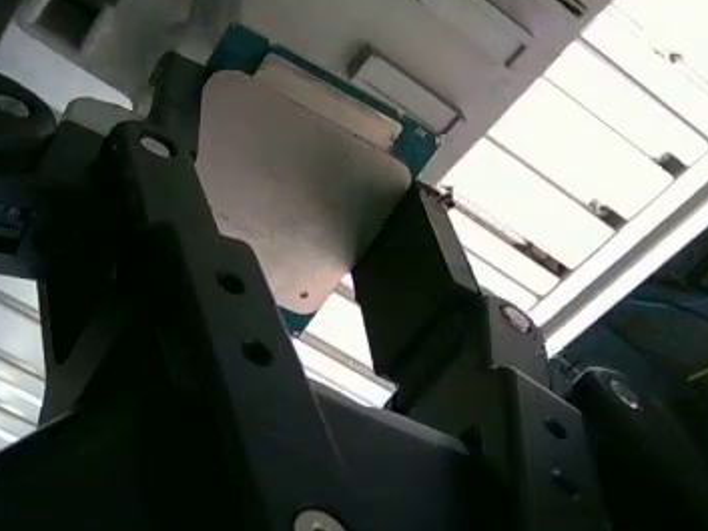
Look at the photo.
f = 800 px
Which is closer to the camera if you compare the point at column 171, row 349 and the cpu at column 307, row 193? The point at column 171, row 349
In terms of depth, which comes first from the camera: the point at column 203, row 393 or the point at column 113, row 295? The point at column 203, row 393
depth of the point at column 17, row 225 3.9in
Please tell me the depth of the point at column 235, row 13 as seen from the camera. 10.2in
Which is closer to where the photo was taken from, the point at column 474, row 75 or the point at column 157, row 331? The point at column 157, row 331
